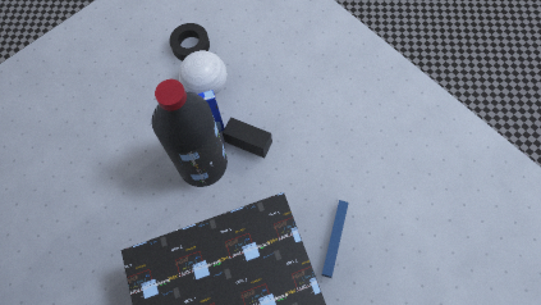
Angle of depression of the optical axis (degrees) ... 68
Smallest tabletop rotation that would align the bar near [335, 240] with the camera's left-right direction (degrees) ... 74
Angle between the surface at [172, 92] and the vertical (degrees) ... 90
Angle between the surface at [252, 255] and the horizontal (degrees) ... 0
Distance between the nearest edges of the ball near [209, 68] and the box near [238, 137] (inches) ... 2
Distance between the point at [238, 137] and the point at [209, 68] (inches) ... 4
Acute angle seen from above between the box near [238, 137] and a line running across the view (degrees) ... 24
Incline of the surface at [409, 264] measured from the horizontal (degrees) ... 0
